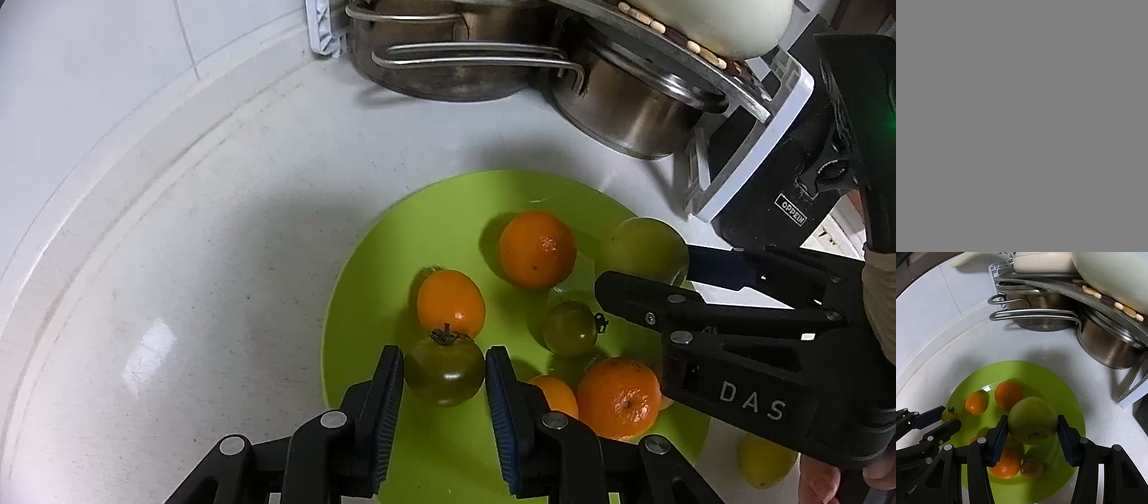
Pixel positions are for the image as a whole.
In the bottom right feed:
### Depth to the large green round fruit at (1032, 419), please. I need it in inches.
3.7 inches, roughly.

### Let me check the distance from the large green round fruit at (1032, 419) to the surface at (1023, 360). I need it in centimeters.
The distance is about 14.5 centimeters.

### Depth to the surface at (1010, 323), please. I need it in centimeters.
Roughly 29.9 centimeters from the viewpoint.

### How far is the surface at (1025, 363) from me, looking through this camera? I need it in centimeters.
It's roughly 19.0 centimeters from the lens.

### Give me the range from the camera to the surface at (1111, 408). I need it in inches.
The surface at (1111, 408) sits about 5.7 inches away.

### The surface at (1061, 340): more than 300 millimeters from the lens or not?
No

